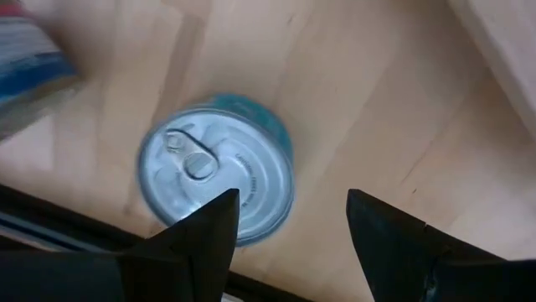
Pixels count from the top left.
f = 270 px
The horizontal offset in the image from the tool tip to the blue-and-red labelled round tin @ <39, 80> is 11 cm to the left.
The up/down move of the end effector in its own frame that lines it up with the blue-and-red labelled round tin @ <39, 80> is 4 cm up.
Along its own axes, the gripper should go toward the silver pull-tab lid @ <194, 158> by 5 cm to the left and 0 cm up.
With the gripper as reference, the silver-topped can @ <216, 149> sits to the left.
